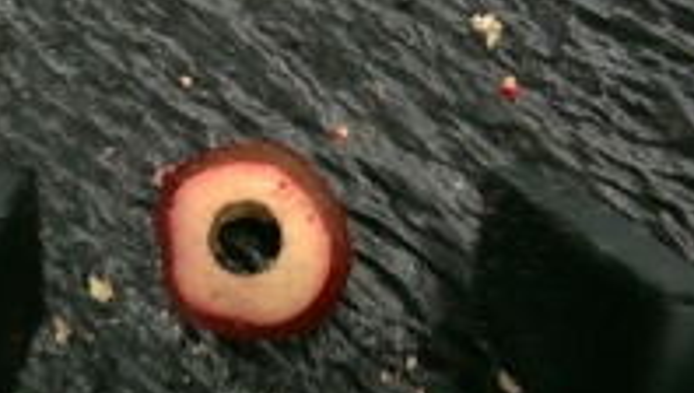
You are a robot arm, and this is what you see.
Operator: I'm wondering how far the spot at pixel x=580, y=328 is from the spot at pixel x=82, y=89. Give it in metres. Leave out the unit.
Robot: 0.09
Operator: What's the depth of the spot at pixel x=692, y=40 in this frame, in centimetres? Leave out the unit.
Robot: 13
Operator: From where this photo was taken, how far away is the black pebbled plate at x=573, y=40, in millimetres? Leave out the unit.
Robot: 129
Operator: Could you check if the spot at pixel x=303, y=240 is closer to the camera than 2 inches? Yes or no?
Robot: no
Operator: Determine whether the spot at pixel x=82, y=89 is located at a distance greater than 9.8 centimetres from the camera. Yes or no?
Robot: yes
